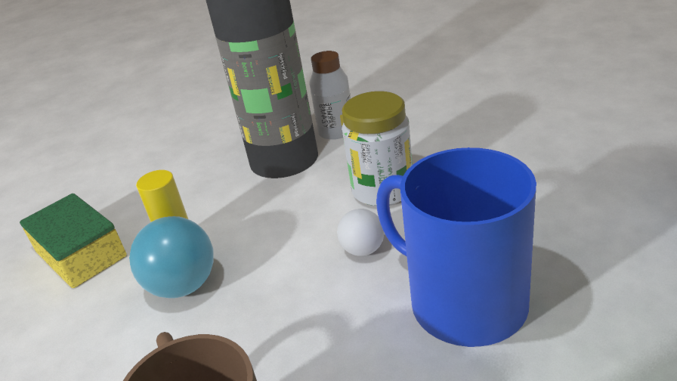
Operator: what depth is the jar at pixel (375, 143) at
A) 52.5 cm
B) 108.6 cm
Robot: A)
Operator: Work out how far the bottle at pixel (329, 94) is from the camera's viewpoint.
A) 45.4 cm
B) 31.6 cm
C) 65.3 cm
Robot: C)
Operator: Can you tell how far the spot at (434, 238) is from the camera?
A) 38.0 cm
B) 58.6 cm
Robot: A)
Operator: What's nearer the camera in this picture, the sponge at pixel (73, 239) or the spot at (132, 205)?
A) the sponge at pixel (73, 239)
B) the spot at (132, 205)
Robot: A)
Operator: Report the depth value at the ball at pixel (171, 257).
A) 92.3 cm
B) 357.6 cm
C) 46.9 cm
D) 181.6 cm
Robot: C)
